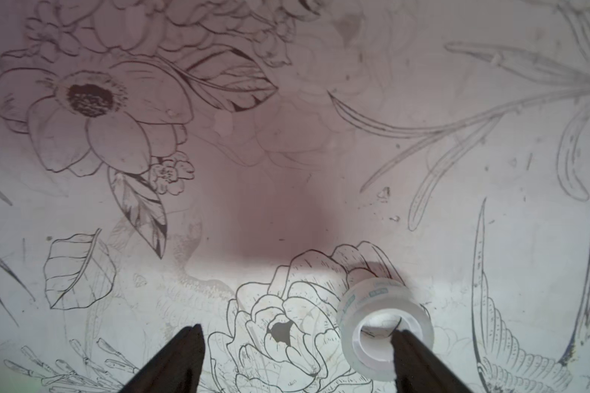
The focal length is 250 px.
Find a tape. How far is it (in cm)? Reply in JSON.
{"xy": [377, 309], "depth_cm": 12.6}
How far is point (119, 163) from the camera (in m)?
0.130
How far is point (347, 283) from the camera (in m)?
0.141
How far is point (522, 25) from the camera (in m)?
0.112
